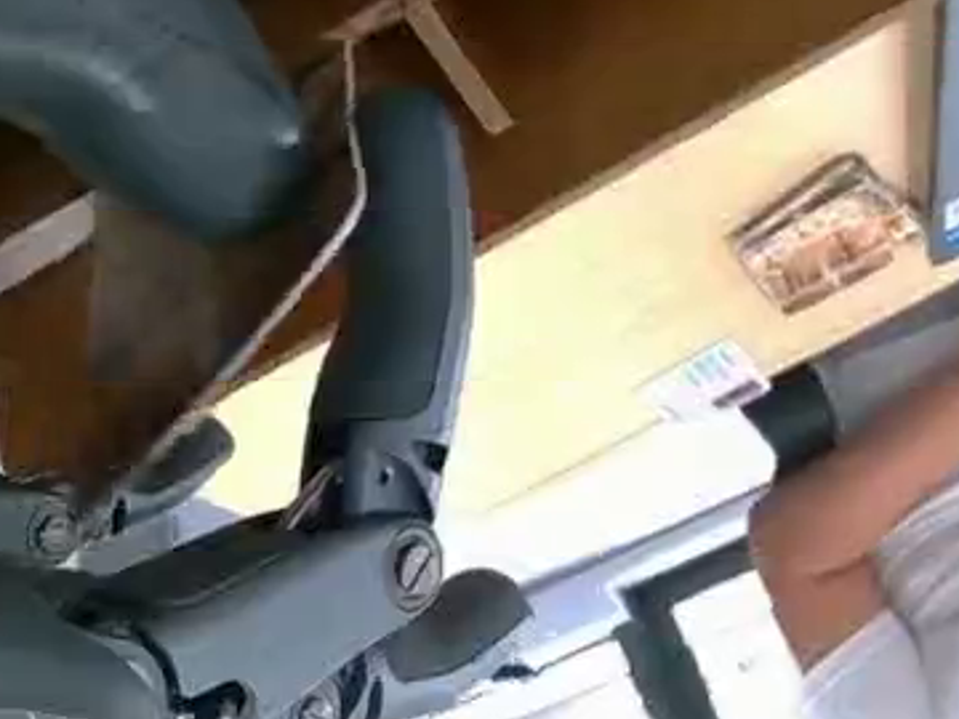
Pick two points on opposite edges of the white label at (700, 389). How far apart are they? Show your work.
True size ≈ 5.4 cm
Endpoints: (661, 414), (752, 359)
Apparent size = √((752 − 661)² + (414 − 359)²) = 106 px
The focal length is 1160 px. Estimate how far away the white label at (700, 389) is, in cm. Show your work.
Distance from the camera = focal length × true size ÷ apparent size = 1160 × 5.4 ÷ 106 = 59.1 cm
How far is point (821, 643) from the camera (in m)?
0.924
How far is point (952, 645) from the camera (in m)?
0.864
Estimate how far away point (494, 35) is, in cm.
19.1
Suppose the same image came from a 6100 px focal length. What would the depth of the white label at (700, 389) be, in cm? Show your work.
Distance from the camera = focal length × true size ÷ apparent size = 6100 × 5.4 ÷ 106 = 310.8 cm
